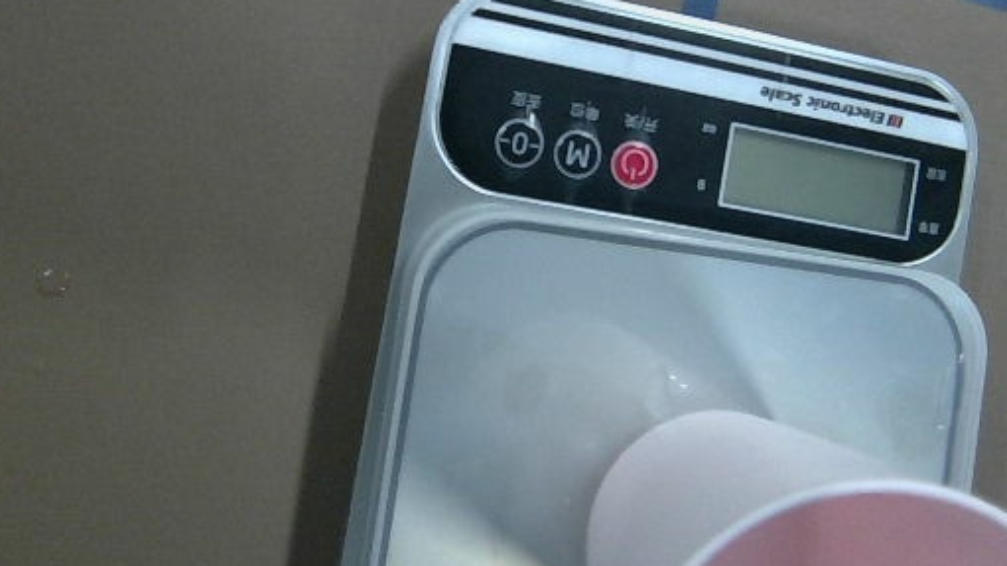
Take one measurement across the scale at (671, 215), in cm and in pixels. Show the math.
Physical size: about 15.0 cm
Opposite edges: (389, 301), (978, 409)
Apparent size = sqrt((978 - 389)^2 + (409 - 301)^2) = 599 px
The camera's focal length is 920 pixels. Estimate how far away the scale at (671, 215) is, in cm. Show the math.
Depth = focal length * physical size / apparent size = 920 * 15.0 / 599 = 23.0 cm
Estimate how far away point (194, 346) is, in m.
0.223
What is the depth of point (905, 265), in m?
0.241
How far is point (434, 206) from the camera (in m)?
0.216
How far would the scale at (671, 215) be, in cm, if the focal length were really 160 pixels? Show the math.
Depth = focal length * physical size / apparent size = 160 * 15.0 / 599 = 4.0 cm
